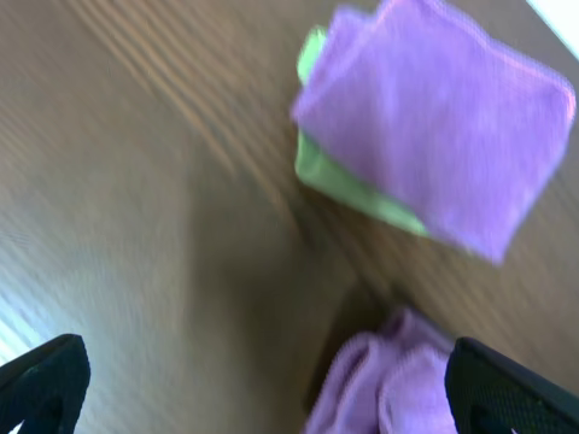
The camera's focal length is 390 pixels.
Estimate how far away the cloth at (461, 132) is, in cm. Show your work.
Real size ≈ 16.4 cm
Edges: (322, 50), (545, 182)
Apparent size = √((545 - 322)² + (182 - 50)²) = 259 px
Distance from the camera = focal length · real size / apparent size = 390 · 16.4 / 259 = 24.7 cm
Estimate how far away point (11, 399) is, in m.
0.069
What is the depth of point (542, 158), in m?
0.243
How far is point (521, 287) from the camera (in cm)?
32.2
